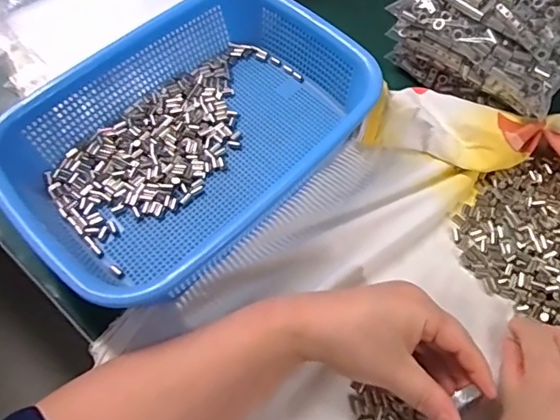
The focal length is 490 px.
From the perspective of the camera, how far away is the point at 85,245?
0.412m

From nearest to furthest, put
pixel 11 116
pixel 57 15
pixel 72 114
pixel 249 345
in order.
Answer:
pixel 249 345, pixel 11 116, pixel 72 114, pixel 57 15

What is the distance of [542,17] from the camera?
1.155 feet

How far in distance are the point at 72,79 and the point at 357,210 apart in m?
0.262

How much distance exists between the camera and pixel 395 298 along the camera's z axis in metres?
0.319

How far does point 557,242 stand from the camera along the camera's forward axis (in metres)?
0.389

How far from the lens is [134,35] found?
1.403 feet

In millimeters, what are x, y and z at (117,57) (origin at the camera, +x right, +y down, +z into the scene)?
(-140, -135, 426)

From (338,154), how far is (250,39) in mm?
161

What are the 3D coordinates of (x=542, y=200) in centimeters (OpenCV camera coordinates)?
(22.8, -0.9, 40.8)

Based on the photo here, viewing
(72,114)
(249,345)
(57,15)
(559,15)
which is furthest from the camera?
(57,15)

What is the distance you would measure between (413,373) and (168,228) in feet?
0.738

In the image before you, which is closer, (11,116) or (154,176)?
(11,116)

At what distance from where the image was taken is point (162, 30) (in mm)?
440

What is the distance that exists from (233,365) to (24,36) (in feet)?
1.390

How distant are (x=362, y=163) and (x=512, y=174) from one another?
135 millimetres

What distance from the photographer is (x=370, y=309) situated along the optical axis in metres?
0.318

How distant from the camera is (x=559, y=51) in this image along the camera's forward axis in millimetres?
367

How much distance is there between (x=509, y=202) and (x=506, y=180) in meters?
0.021

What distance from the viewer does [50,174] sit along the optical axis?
0.436 meters

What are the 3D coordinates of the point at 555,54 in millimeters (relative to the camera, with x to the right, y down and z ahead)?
(224, -127, 366)

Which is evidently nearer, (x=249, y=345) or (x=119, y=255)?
(x=249, y=345)

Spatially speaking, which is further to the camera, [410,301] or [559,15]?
[559,15]
